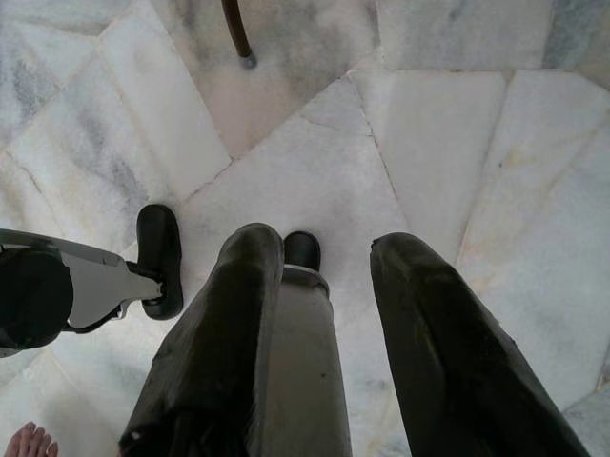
Estimate the distance between the camera and the surface at (564,151).
A. 23.5 inches
B. 34.3 inches
C. 16.1 inches
D. 11.0 inches
A
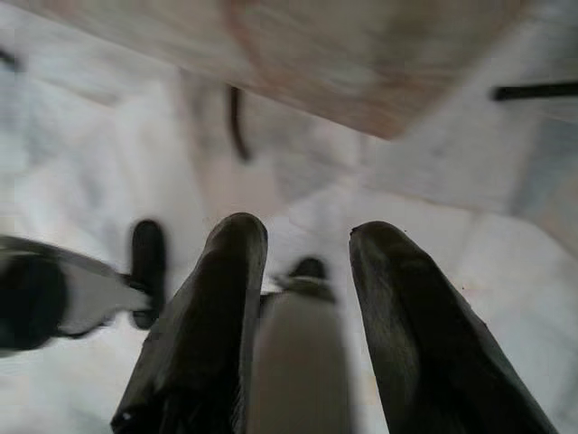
Estimate the distance between the camera and the surface at (68,301).
A. 14.7 inches
B. 9.4 inches
A
